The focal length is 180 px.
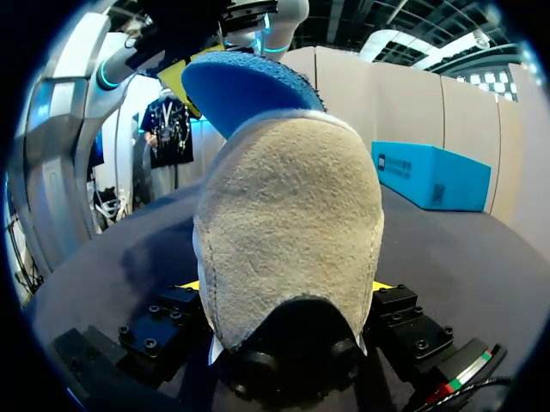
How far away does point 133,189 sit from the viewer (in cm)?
211.8

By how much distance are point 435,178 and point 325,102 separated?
4.675ft

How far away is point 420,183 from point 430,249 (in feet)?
0.695

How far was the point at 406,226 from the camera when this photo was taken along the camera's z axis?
24.8 centimetres

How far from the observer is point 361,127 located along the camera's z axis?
1513 mm

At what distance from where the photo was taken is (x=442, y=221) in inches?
10.06

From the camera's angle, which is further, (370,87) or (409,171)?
(370,87)

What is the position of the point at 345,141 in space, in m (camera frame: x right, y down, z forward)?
(0.019, -0.023, 0.053)

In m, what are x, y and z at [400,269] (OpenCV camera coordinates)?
(0.119, 0.061, 0.157)

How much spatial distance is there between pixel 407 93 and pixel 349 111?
0.722m

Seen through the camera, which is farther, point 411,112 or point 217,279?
point 411,112

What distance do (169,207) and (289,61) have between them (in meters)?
1.769

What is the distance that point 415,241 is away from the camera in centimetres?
20.5

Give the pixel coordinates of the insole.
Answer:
(249,85)

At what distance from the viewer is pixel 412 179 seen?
0.358 meters

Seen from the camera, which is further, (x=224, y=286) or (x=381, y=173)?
(x=381, y=173)

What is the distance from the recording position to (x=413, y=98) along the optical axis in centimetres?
122.7

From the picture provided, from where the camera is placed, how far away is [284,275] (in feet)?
0.173
